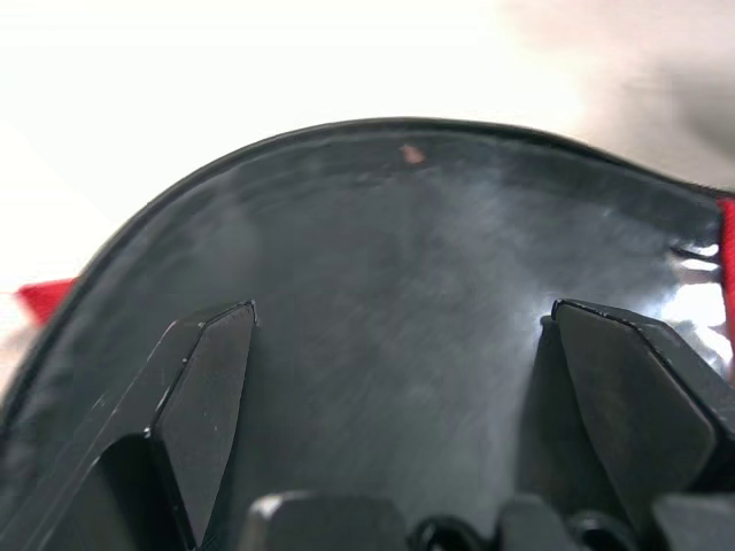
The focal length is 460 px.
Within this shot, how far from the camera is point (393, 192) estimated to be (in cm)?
13.0

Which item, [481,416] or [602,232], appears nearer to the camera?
[481,416]

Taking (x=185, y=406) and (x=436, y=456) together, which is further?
(x=436, y=456)

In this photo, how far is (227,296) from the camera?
0.112 metres

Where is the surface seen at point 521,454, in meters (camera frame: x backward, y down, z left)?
(-0.091, 0.035, -0.031)

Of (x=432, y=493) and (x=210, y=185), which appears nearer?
(x=432, y=493)

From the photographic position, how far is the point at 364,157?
0.448 ft

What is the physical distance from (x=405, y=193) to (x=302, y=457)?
2.97 inches

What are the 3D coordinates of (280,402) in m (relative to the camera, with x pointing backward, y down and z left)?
(-0.099, 0.027, 0.019)

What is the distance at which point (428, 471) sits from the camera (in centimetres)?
9.0

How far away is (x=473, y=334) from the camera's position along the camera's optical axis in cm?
10.6

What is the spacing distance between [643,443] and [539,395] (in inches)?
1.11

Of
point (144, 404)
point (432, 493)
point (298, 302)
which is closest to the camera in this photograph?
point (144, 404)

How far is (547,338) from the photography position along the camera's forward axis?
0.345 ft

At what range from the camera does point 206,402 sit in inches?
2.83

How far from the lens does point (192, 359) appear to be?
0.069 m

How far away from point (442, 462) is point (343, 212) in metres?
0.069

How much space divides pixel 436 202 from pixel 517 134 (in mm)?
36

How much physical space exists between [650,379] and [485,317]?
43 millimetres

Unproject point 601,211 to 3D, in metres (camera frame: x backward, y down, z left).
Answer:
(-0.126, -0.019, -0.065)

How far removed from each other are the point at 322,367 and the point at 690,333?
87 millimetres

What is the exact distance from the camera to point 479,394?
0.099m

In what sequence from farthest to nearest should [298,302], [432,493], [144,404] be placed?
[298,302]
[432,493]
[144,404]
